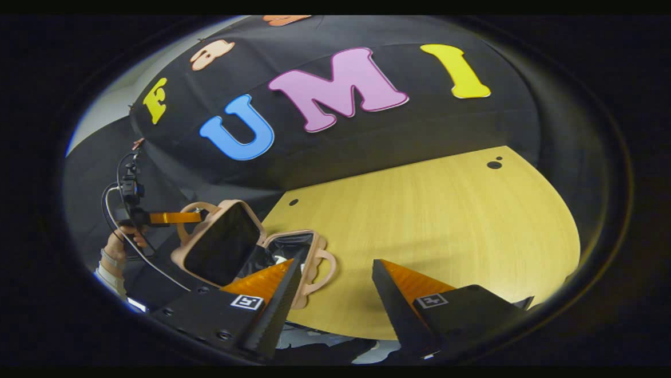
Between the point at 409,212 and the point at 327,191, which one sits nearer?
the point at 409,212

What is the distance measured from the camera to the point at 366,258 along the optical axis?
16.01 inches

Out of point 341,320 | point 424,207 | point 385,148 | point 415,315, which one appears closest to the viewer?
point 415,315

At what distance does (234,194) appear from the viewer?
87.1 centimetres

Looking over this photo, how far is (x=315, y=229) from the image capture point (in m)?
0.601

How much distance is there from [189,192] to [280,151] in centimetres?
58.6

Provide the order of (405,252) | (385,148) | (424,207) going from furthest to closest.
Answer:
(385,148), (424,207), (405,252)

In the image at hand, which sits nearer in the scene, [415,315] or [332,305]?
[415,315]

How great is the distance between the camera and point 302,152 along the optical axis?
0.689 m

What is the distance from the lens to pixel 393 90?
0.436 m

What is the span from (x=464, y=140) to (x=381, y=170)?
1.341ft

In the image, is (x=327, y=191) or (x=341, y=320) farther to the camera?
(x=327, y=191)

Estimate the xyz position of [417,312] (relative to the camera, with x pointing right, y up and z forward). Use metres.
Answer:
(0.044, -0.070, 0.057)

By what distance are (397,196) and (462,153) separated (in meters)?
0.391

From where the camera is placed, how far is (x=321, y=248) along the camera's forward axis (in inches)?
18.18

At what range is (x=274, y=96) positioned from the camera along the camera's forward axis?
0.495 metres

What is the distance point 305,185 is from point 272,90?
21.33 inches

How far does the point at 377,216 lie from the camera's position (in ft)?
1.696

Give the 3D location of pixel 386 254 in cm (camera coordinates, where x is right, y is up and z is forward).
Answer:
(12.9, -18.0, 39.1)

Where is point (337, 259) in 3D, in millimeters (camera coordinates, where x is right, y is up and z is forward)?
(6, -220, 448)

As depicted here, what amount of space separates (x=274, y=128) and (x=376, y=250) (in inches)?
23.36

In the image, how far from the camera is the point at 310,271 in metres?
0.385

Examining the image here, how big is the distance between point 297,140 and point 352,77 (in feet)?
1.155
